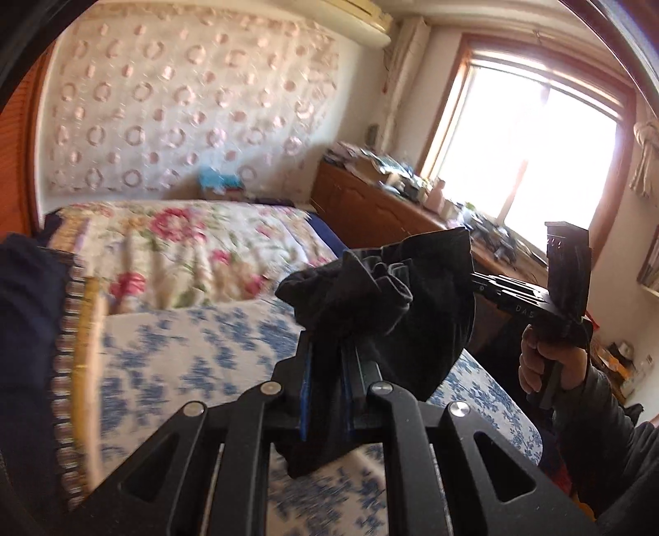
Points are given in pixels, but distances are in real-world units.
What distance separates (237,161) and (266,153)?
9.57 inches

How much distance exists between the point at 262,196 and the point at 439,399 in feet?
6.791

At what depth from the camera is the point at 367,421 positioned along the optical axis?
0.218ft

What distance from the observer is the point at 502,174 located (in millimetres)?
1384

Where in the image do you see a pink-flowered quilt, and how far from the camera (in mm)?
(173, 239), 856 mm

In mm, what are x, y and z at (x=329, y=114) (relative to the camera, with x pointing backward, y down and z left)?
(-1908, -1395, -23)

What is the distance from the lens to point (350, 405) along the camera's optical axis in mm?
72

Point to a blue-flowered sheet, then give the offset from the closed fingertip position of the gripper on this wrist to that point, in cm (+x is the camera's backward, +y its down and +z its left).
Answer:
(185, 363), offset (-11.0, 6.5, 15.8)

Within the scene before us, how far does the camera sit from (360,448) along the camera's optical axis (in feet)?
0.727

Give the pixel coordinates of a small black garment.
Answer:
(412, 313)

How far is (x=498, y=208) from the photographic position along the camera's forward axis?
4.760 feet

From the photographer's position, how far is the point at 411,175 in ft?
6.030

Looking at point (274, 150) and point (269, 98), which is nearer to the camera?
point (269, 98)

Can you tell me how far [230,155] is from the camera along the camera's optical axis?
172.0cm

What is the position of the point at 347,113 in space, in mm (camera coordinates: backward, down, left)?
(-1992, -1480, -191)

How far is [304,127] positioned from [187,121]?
3.162 feet

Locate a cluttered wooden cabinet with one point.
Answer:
(371, 206)

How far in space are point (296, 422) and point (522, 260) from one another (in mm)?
1706

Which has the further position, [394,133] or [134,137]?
[394,133]

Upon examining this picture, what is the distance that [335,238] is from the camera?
1.373 meters

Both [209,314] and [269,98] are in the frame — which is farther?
[269,98]
